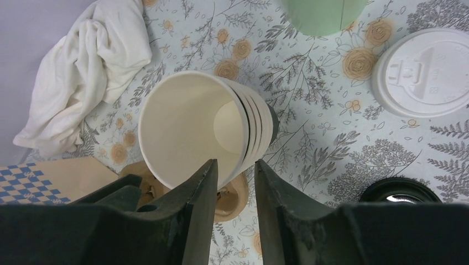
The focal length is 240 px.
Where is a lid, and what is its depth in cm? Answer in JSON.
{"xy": [427, 66], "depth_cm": 22.9}
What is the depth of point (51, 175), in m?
0.383
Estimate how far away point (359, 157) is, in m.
0.302
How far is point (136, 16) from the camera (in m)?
0.379
